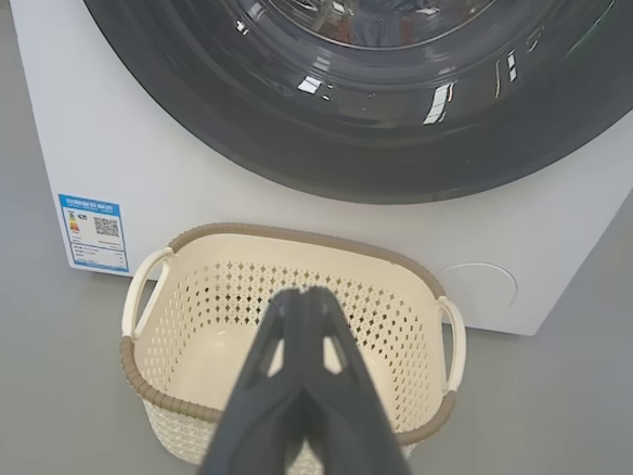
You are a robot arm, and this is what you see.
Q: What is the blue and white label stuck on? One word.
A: Washer
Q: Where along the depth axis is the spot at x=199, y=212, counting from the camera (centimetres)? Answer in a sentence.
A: The range from the camera to the spot at x=199, y=212 is 54.9 cm.
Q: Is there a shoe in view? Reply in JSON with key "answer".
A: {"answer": "no"}
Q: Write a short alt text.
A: A cream laundry basket with a brown rim sits in front of a white front-loading washing machine, with a dark gripper in the foreground.
